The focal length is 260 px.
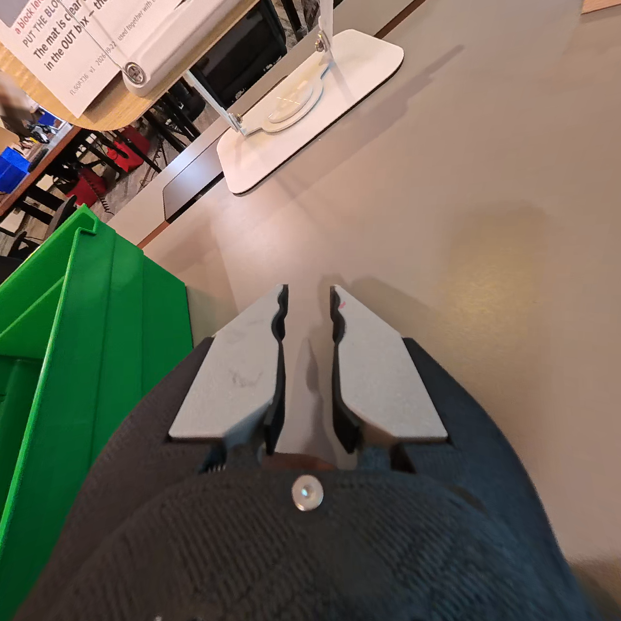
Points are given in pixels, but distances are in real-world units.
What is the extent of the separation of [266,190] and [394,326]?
21.0 centimetres

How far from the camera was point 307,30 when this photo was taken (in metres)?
1.80

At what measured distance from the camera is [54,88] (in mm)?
185

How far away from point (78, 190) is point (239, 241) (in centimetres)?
423.7

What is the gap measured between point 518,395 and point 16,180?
277.2 cm

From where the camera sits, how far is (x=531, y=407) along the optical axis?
113 millimetres

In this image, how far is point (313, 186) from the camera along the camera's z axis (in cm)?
24.4

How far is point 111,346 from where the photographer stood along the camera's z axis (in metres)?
0.15

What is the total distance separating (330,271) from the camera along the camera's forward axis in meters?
0.20

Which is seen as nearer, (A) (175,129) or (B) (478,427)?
(B) (478,427)

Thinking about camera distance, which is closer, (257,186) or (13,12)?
(13,12)

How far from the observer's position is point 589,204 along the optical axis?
0.13m

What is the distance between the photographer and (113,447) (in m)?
0.06

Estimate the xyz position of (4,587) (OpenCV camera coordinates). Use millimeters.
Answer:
(-92, 84, 79)

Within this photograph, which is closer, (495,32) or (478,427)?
(478,427)

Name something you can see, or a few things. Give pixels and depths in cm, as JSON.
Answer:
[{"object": "green bin", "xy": [101, 319], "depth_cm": 15.9}]

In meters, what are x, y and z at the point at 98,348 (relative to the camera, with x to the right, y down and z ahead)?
(-0.120, 0.022, 0.147)

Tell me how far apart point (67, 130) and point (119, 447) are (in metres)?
2.38
